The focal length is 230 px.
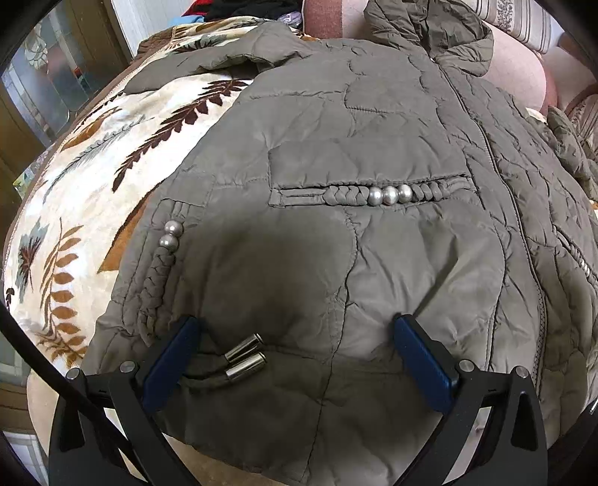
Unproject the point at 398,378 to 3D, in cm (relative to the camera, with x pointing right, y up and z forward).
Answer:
(4.6, -5.8, 8.5)

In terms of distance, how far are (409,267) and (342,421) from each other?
0.081m

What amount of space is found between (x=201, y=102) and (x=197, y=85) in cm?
5.6

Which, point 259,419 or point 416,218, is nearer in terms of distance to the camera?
point 259,419

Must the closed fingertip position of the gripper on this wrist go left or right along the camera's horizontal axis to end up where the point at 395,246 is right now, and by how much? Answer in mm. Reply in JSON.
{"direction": "right", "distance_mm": 53}

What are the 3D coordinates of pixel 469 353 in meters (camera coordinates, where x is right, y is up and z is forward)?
(0.083, -0.049, 0.080)

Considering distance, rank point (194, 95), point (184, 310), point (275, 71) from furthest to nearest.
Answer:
point (194, 95), point (275, 71), point (184, 310)

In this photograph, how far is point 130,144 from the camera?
21.5 centimetres

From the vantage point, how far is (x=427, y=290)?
0.100 m

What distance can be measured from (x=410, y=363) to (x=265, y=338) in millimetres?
65

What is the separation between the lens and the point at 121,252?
14.7 cm

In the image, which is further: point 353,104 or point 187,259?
point 353,104

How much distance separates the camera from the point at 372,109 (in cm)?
16.8

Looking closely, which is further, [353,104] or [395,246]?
[353,104]

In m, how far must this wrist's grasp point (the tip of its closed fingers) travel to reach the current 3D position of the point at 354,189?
0.079

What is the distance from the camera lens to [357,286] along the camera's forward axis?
0.108 meters

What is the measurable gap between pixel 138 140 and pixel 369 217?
28.5 centimetres

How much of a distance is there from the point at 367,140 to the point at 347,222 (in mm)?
73

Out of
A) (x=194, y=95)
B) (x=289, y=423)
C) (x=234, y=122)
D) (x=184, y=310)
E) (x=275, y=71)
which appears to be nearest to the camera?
(x=289, y=423)

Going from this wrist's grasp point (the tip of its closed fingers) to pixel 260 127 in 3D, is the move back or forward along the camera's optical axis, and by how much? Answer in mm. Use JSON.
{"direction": "forward", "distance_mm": 26}

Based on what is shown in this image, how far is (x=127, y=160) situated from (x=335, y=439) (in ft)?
1.018

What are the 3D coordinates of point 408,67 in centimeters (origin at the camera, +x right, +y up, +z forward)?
(17.2, 28.4, 24.0)

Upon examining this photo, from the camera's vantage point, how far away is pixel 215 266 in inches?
4.41

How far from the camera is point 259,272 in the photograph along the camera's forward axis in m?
0.112

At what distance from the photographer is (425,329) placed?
0.092m

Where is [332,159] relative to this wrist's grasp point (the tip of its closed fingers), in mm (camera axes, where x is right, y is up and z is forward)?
(23, 95, 11)

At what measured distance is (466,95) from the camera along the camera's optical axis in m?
0.216
